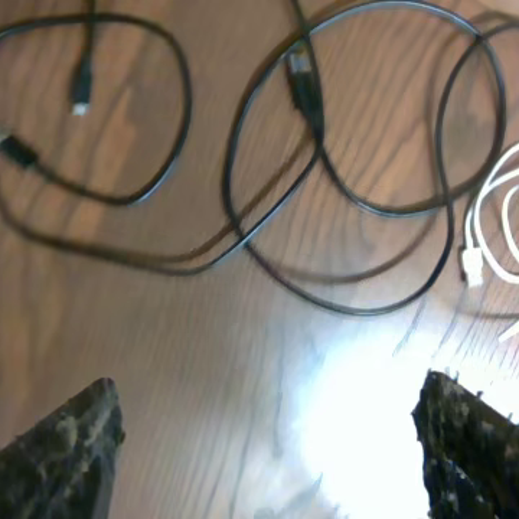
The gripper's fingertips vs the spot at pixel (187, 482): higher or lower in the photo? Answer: Higher
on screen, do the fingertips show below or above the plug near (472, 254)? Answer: Below
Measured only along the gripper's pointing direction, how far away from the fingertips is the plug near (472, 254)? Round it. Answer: 9 in
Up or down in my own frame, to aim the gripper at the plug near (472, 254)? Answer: Down
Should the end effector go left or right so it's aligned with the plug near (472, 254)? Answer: Right
